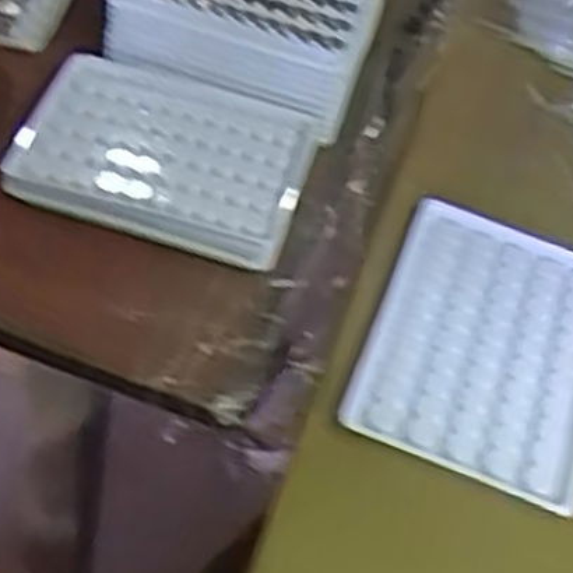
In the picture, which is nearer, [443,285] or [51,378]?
[443,285]

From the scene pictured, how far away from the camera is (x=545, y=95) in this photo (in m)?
0.552

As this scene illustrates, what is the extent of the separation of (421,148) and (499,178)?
0.040m

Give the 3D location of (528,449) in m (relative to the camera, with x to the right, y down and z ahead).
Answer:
(0.095, 0.063, 0.436)

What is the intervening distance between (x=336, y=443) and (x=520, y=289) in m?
0.113

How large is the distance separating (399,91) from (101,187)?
0.569ft

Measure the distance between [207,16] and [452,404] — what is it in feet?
0.801

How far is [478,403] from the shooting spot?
44.4 centimetres

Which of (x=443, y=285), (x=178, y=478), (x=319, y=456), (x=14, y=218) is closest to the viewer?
(x=319, y=456)

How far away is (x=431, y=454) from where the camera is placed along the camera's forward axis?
427 mm

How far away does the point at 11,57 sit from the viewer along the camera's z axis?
0.580 m

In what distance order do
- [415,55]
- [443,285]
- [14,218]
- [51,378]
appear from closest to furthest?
1. [443,285]
2. [14,218]
3. [415,55]
4. [51,378]

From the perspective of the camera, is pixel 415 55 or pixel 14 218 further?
pixel 415 55

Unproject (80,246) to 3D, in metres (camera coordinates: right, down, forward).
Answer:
(-0.095, -0.019, 0.517)

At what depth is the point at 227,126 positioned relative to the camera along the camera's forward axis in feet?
1.773

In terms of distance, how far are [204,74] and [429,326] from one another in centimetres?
18.8

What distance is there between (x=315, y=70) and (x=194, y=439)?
77.3 cm

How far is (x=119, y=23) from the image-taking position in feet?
1.833

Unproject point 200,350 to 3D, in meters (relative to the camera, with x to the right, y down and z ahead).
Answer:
(-0.038, 0.028, 0.495)

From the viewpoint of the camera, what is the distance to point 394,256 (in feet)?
1.620

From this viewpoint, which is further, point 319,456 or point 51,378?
point 51,378

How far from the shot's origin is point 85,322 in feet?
1.645

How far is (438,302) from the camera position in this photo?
46.6 cm
